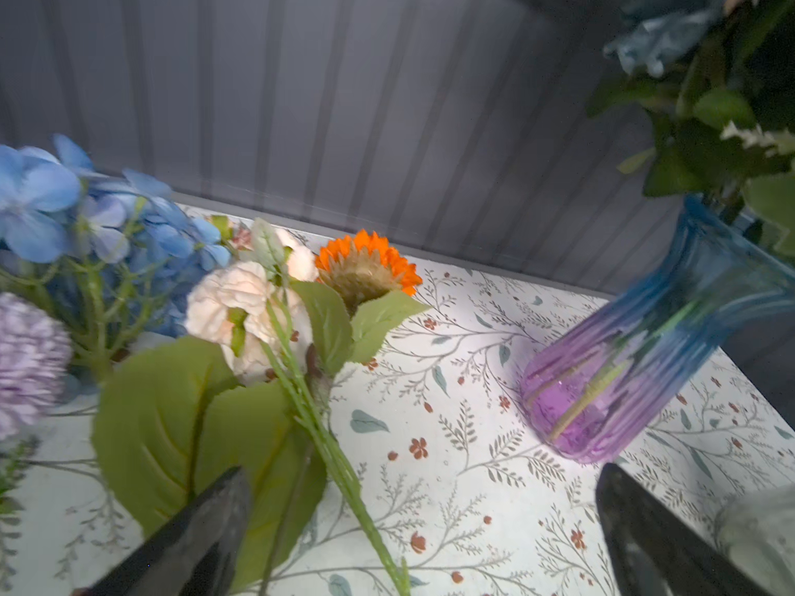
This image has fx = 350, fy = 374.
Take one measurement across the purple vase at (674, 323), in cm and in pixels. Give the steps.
Real span ≈ 20.8 cm
Opposite edges: (556, 448), (751, 243)
Span in the image = √((751 − 556)² + (448 − 243)²) = 283 px
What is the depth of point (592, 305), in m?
0.544
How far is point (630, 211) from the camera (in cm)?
52.4
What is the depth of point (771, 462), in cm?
43.9
